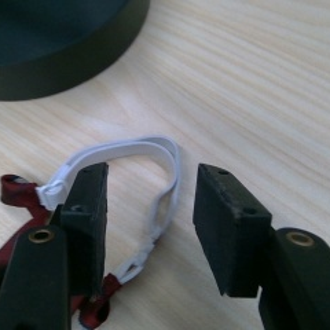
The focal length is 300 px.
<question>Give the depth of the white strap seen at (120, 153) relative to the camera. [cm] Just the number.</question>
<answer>14.2</answer>
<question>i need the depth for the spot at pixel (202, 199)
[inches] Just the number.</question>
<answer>3.7</answer>
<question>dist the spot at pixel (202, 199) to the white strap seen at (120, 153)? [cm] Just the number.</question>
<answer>6.0</answer>
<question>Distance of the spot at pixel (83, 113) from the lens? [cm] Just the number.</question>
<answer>15.1</answer>
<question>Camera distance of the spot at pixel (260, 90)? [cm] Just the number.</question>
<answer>16.4</answer>
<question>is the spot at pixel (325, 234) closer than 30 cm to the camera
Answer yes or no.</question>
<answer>Yes</answer>
